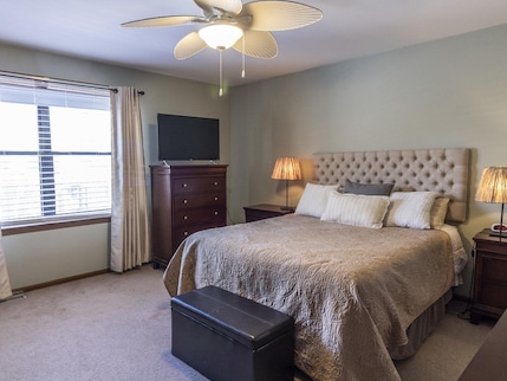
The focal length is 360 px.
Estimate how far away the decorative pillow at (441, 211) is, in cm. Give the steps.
Opposite edges: (443, 196), (435, 229)
Actual span ~ 31.6 cm
Span in the image = sqrt((443 - 435)**2 + (229 - 196)**2) = 34 px
Depth = focal length * actual span / span in the image = 360 * 31.6 / 34 = 334.6 cm
